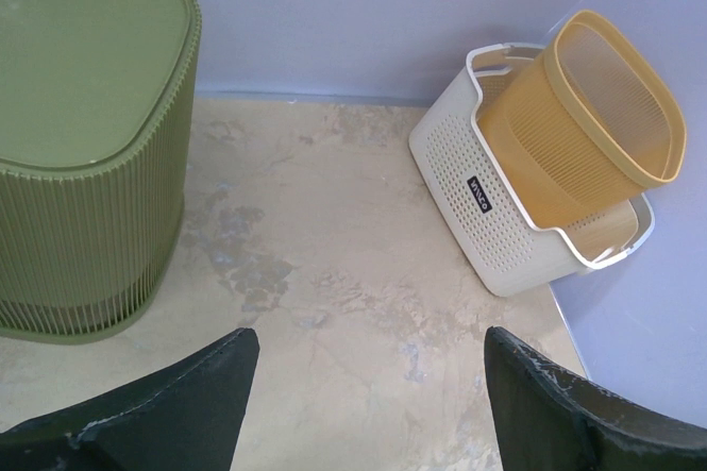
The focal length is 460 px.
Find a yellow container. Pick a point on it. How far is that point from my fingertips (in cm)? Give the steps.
Where the fingertips would meet: at (372, 334), depth ≈ 14.8 cm
Yellow container: at (582, 127), depth ≈ 54.8 cm
Forward = object depth - fingertip depth = 54.8 - 14.8 = 40.0 cm
Right of the fingertips ≈ 23.2 cm
Down from the fingertips ≈ -18.4 cm
Straight-line distance = √(forward² + right² + down²) = √(40.0² + 23.2² + (-18.4)²) = 49.8 cm
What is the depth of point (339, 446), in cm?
56.3
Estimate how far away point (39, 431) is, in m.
0.066
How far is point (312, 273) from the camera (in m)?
0.627
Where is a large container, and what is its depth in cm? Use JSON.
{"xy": [68, 73], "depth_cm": 26.0}
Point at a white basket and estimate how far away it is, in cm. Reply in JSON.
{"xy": [522, 255], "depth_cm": 67.4}
